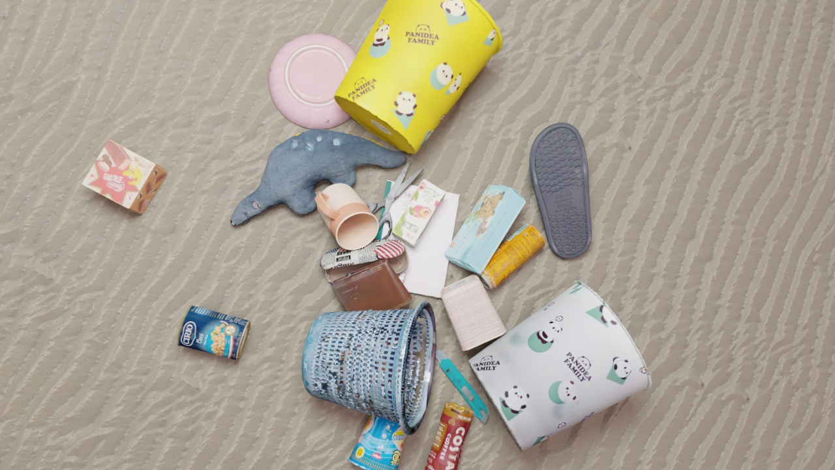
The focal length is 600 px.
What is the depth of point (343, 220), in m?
1.050
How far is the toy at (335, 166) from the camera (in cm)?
112.8
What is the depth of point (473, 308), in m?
1.078
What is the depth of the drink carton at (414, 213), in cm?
114.8
